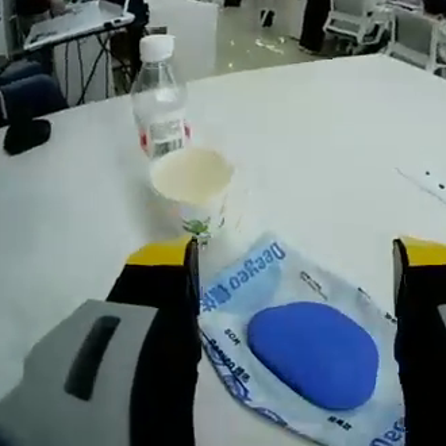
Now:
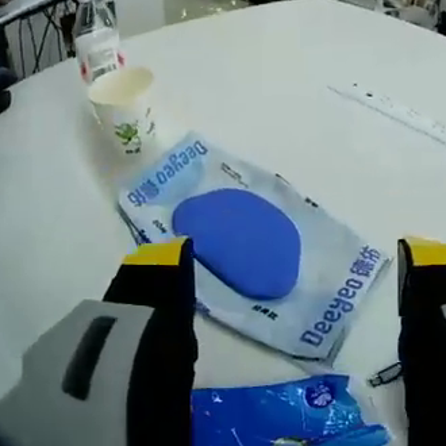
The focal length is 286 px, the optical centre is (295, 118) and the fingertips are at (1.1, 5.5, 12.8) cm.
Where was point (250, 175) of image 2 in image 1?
[330, 285]
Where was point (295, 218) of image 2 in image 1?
[374, 334]
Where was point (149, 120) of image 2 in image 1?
[221, 217]
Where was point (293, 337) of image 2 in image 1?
[364, 443]
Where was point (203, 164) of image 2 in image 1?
[280, 270]
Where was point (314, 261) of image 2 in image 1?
[389, 375]
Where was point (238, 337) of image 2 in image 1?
[314, 444]
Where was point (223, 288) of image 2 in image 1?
[300, 401]
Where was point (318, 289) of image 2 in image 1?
[391, 400]
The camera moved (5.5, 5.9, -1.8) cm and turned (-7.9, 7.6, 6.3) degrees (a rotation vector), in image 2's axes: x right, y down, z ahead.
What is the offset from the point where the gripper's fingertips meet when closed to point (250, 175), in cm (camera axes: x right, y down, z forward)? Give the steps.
Same point in image 1: (330, 285)
Lens distortion: too large to triangulate
Depth by eye: about 25.2 cm
Right of the camera = (x - centre x) * depth / focal length = (250 - 295) * 25.2 / 286 = -4.0 cm
Down from the camera = (y - centre y) * depth / focal length = (175 - 118) * 25.2 / 286 = 5.0 cm
From the fingertips = (right, down, depth) - fingertips = (-4.0, 5.0, 25.2) - (1.1, 5.5, 12.8) = (-5.1, -0.5, 12.4) cm
Would the fingertips close on that exact spot? no
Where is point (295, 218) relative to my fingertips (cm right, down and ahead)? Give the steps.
Same point in image 1: (374, 334)
Lens distortion: too large to triangulate
Depth by eye: about 21.9 cm
Right of the camera: about 0.0 cm
Down from the camera: about 8.0 cm
From the fingertips = (right, down, depth) - fingertips = (0.0, 8.0, 21.9) - (1.1, 5.5, 12.8) = (-1.1, 2.5, 9.1) cm
Would the fingertips close on that exact spot? no
